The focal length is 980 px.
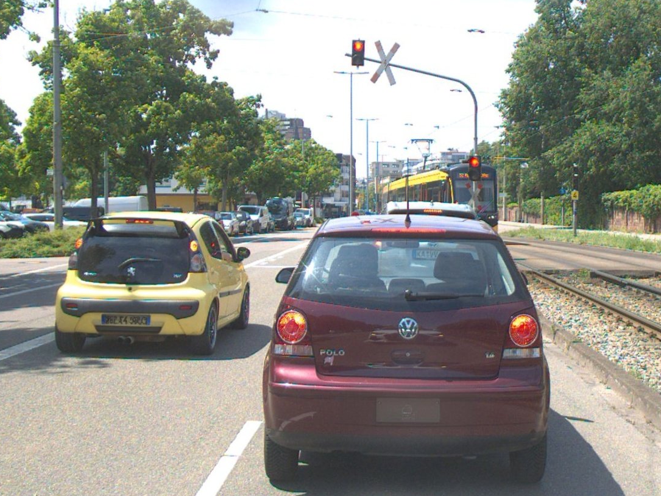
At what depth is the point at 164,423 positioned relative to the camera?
7.19 meters

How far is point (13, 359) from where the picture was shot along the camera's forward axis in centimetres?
1007

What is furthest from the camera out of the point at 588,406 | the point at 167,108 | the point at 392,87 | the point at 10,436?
the point at 167,108

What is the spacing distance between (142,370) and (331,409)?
4.69 m

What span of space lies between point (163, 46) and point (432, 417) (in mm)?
51521

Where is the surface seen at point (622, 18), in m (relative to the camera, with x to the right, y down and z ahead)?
(20.49, -15.32, 67.22)

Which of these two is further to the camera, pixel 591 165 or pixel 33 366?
pixel 591 165

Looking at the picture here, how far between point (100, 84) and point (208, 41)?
13363 millimetres

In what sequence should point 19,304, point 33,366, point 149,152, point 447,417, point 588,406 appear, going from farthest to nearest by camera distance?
point 149,152 > point 19,304 > point 33,366 > point 588,406 > point 447,417

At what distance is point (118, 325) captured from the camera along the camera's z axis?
993 centimetres

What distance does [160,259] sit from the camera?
9.92 metres

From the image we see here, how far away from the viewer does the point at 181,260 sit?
1000 cm

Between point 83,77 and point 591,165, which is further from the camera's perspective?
point 591,165

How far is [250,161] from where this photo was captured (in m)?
71.9

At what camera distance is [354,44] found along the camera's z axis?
2946 centimetres

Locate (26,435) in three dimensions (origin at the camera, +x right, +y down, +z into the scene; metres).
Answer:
(-2.03, 1.19, 6.83)

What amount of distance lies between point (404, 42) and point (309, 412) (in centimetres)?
2551

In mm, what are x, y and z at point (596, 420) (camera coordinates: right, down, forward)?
(2006, 1246, 7360)

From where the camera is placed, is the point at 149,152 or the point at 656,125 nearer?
the point at 149,152

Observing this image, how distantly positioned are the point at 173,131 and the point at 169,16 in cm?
672

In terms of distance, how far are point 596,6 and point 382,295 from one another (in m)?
68.1

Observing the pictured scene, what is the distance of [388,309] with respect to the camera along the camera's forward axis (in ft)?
17.0

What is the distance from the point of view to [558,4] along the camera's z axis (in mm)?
71084
